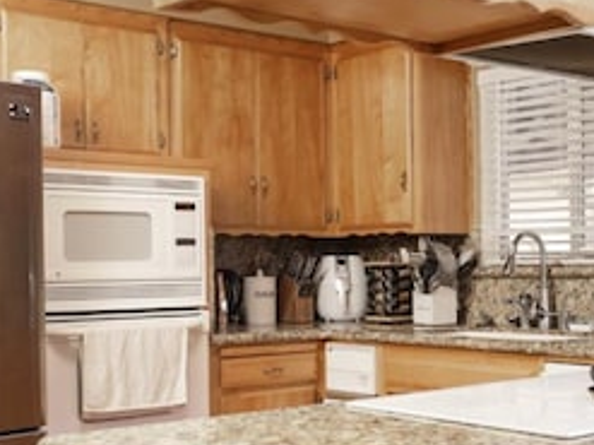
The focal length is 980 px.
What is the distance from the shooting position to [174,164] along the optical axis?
12.4ft

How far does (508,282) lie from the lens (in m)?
4.27

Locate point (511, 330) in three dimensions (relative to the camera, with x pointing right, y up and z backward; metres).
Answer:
(0.89, -0.45, -3.99)

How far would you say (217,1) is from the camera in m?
1.28

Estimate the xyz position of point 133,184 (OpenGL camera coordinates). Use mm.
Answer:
(-590, 138, -3638)

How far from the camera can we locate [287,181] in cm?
460

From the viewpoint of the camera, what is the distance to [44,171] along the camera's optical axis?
3.43 meters

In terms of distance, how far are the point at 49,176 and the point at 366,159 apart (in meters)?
1.60

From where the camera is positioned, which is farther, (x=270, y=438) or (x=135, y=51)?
(x=135, y=51)

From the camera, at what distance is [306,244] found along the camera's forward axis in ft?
16.4

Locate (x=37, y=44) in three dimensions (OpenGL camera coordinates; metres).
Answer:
(-0.99, 0.68, -3.87)

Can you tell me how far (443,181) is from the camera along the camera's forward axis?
442 centimetres

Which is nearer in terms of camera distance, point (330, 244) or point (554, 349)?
point (554, 349)

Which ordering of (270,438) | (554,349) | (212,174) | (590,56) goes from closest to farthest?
(270,438), (590,56), (554,349), (212,174)

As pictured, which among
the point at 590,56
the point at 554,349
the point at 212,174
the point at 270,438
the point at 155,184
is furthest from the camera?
the point at 212,174

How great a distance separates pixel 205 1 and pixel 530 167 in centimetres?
325

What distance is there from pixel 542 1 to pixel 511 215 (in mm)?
3164

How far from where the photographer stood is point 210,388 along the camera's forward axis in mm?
3855

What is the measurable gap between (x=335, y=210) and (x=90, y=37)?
1392 millimetres

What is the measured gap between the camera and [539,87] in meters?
4.29

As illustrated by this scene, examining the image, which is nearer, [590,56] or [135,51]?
[590,56]

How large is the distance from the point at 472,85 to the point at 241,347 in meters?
1.67

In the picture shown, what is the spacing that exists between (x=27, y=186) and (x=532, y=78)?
2249mm
